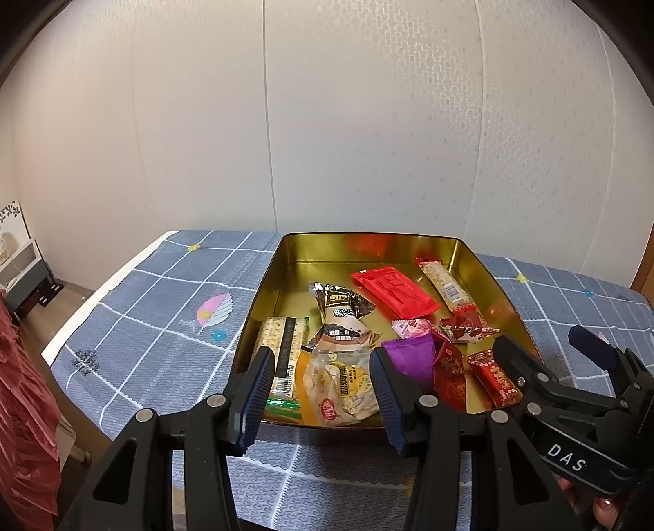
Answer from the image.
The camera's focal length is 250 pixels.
* **the purple packet located at <411, 353> distance from viewpoint:** 21 centimetres
* **greater camera distance (the blue checked tablecloth located at <164, 327>, the red candy bar located at <493, 378>):** the blue checked tablecloth
* **depth reading for the surface at <299, 314>:** 30 centimetres
* **the red candy bar located at <493, 378> ↔ the purple packet located at <411, 353> distance:** 9 centimetres
* **z offset the flat red packet located at <395, 288> from the gold tin tray located at <262, 302>:** 5 centimetres
* **the cereal bar located at <446, 286> depth (from camera):** 30 centimetres
* **distance from camera to the cracker pack located at <286, 339>:** 23 centimetres
